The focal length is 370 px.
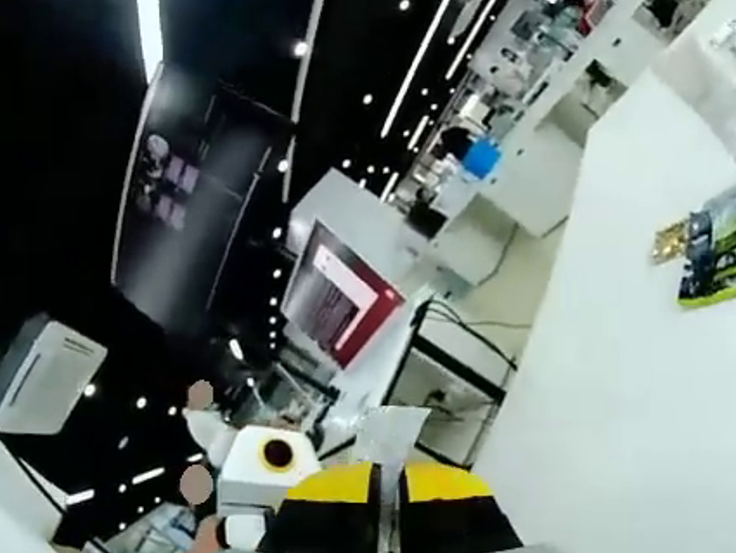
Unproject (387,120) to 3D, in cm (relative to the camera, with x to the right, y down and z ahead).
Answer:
(26.0, -233.1, 512.3)

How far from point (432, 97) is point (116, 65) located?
4.630 meters

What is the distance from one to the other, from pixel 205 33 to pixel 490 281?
3.449 metres

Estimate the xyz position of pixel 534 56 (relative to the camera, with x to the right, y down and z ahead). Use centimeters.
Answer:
(232.4, -324.0, 421.0)

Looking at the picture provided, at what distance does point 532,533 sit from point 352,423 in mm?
330

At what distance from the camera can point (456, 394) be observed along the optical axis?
2.118m

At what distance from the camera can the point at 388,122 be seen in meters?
5.127

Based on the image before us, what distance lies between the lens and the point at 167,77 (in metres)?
0.562

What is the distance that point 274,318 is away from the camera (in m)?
5.000

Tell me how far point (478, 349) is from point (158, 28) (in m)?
2.490

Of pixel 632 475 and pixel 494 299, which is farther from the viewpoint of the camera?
pixel 494 299

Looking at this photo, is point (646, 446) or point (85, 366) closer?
point (646, 446)

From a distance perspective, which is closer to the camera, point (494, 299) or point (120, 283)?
point (120, 283)

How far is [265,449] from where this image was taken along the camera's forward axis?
23.7cm

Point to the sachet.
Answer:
(724, 257)

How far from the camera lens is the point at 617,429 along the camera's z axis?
267 millimetres

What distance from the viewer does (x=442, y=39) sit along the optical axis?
4795mm

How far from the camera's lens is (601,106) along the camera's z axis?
313.7 cm
